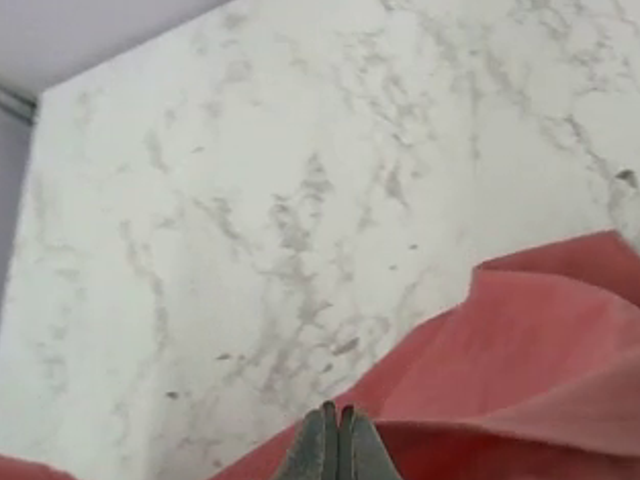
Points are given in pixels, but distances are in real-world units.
the point at [540, 223] / the point at [328, 333] distance: 186 mm
real distance the point at [448, 52] to the point at [626, 43]: 147 mm
the point at [448, 52] depth (from camera): 665 mm
the point at [540, 223] depth from viewpoint: 556 mm
distance camera to the point at [250, 152]: 764 mm
the point at [332, 117] depth value: 716 mm
